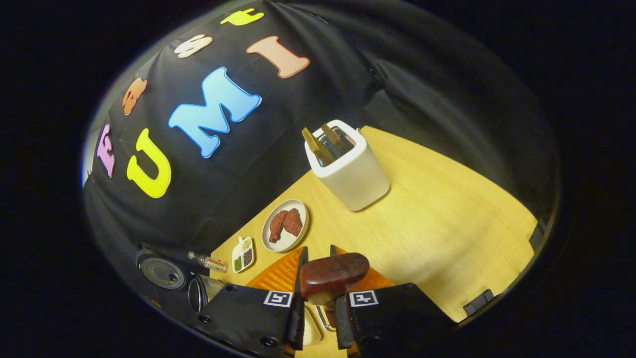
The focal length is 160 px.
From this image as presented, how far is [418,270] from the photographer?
189 mm

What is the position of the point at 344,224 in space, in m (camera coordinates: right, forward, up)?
(0.063, 0.354, -0.108)

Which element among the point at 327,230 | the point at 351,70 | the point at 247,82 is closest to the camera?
the point at 327,230

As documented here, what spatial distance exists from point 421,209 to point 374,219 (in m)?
0.102

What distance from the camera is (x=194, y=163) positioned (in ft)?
1.667

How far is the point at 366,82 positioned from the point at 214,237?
115.5 cm

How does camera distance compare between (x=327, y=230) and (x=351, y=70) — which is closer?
(x=327, y=230)

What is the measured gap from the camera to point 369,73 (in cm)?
53.1

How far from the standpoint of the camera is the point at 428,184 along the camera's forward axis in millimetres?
274

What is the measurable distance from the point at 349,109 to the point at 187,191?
848 mm

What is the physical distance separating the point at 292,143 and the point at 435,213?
0.560 m

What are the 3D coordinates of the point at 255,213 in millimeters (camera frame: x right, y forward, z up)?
(-290, 696, -161)

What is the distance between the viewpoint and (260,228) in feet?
1.849

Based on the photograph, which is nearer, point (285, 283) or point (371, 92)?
point (285, 283)

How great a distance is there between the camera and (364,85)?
566mm

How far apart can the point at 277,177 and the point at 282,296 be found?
62.4cm

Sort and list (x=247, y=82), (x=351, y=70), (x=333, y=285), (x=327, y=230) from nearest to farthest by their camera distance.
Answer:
(x=333, y=285) → (x=327, y=230) → (x=247, y=82) → (x=351, y=70)

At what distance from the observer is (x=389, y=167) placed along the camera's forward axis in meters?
0.371

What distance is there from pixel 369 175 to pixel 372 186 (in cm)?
3.2

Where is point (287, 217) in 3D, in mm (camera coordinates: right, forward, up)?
(-91, 470, -117)

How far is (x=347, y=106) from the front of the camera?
637 mm

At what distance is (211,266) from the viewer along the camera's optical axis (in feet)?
1.551

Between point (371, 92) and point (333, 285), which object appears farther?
point (371, 92)
